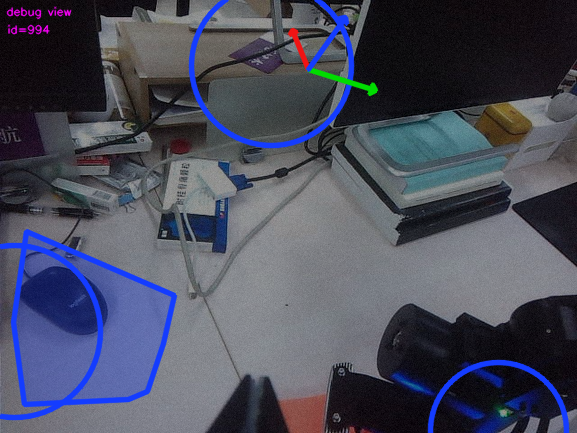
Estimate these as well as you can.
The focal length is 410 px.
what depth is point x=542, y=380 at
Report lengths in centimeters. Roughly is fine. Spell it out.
Twenty-six centimetres.
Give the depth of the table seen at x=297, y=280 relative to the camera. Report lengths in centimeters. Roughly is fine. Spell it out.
Fifty-nine centimetres.
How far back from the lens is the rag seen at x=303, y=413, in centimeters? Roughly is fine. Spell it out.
Forty-five centimetres.
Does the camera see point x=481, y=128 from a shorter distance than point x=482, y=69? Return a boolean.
False
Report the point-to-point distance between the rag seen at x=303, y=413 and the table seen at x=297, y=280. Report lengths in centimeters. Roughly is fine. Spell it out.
Nineteen centimetres.
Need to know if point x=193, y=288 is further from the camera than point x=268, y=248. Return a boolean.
False
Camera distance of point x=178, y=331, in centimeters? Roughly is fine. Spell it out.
Fifty-one centimetres.
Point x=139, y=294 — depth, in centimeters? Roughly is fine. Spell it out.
Fifty-three centimetres.
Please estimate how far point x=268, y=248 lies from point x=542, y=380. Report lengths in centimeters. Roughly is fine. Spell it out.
Forty-two centimetres.
